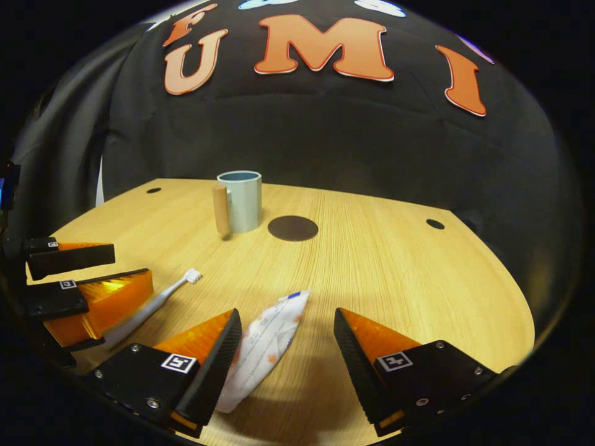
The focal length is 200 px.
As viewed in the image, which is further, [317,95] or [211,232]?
[317,95]

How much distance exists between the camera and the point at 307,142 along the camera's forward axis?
0.487 meters

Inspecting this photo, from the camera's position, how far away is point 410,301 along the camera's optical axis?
204 mm

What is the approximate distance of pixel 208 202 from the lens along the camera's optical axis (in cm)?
43.9

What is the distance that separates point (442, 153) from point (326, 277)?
0.491 m

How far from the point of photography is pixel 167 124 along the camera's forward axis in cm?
51.1

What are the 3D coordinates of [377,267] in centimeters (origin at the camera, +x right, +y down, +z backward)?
(11.6, 7.3, -26.4)

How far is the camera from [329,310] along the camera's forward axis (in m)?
0.195

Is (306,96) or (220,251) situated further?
(306,96)

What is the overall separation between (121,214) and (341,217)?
544 mm

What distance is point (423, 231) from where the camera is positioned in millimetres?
375

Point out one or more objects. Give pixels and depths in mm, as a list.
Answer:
- white toothpaste tube (264, 347): 137 mm
- cup (240, 201): 299 mm

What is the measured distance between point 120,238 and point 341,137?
57.1cm

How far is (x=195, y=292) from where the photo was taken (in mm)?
200

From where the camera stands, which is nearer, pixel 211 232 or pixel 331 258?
pixel 331 258

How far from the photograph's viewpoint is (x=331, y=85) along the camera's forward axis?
0.372 m

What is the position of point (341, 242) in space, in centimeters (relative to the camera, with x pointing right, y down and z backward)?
(7.2, 3.6, -32.0)

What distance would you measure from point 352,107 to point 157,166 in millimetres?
732
